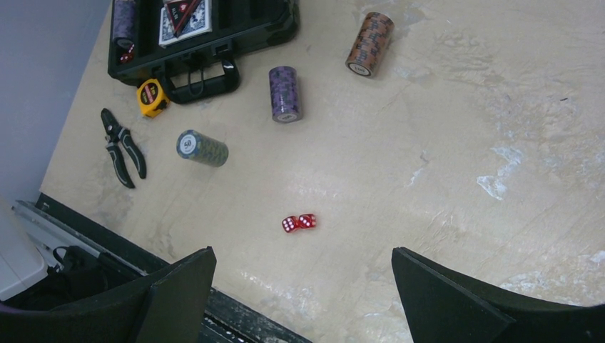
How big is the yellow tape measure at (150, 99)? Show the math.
Real size ≈ 5.7 cm
Edges: (142, 84), (159, 113)
Size in the image = √((159 - 142)² + (113 - 84)²) = 34 px
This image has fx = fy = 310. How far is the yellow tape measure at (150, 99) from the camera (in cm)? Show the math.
Depth = focal length × real size / size in the image = 310 × 5.7 / 34 = 52.0 cm
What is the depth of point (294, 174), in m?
0.424
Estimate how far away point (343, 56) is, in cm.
42.7
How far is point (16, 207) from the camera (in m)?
0.611
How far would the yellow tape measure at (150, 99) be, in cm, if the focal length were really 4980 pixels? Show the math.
Depth = focal length × real size / size in the image = 4980 × 5.7 / 34 = 834.9 cm
